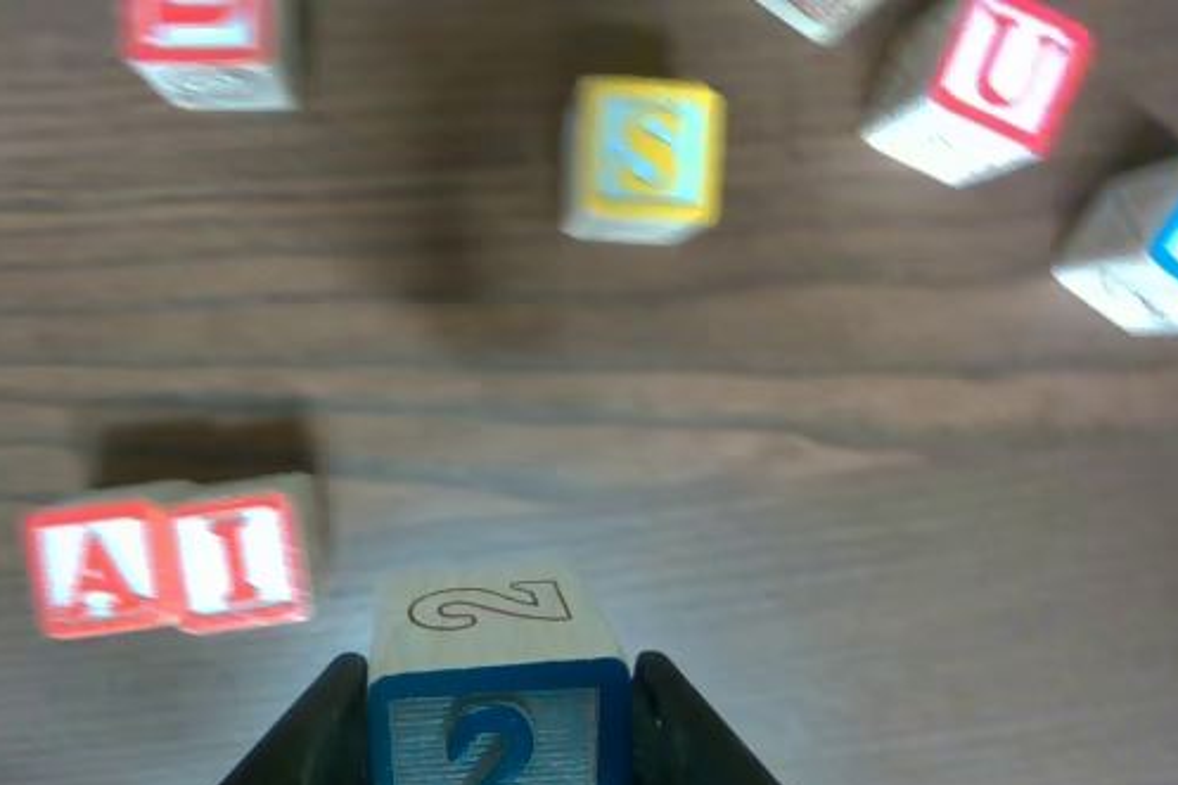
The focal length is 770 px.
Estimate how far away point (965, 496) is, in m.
0.212
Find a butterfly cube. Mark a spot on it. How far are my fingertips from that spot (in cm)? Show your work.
Where the fingertips would meet: at (479, 700), depth ≈ 9.5 cm
Butterfly cube: at (1148, 264), depth ≈ 17.9 cm
Ahead = object depth - fingertip depth = 17.9 - 9.5 = 8.4 cm
Right of the fingertips ≈ 15.7 cm
Down from the fingertips ≈ -7.2 cm
Total distance = sqrt(ahead^2 + right^2 + down^2) = sqrt(8.4^2 + 15.7^2 + (-7.2)^2) = 19.2 cm
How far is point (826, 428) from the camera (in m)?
0.209
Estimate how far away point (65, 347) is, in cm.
19.7
